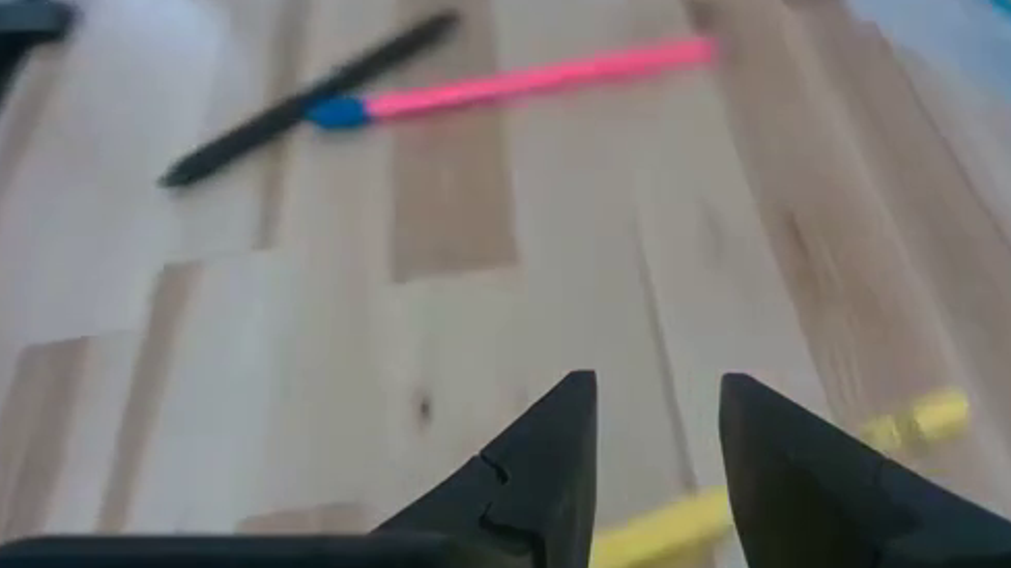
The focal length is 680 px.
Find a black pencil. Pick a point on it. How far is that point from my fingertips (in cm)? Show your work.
Where the fingertips would meet: pixel (661, 398), depth ≈ 10.9 cm
Black pencil: pixel (214, 154), depth ≈ 27.1 cm
Ahead = object depth - fingertip depth = 27.1 - 10.9 = 16.2 cm
Right of the fingertips ≈ -16.5 cm
Down from the fingertips ≈ -7.1 cm
Distance = √(ahead² + right² + down²) = √(16.2² + (-16.5)² + (-7.1)²) = 24.2 cm
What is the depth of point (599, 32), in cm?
30.2
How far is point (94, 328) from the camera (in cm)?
23.7
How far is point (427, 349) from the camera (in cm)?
22.2
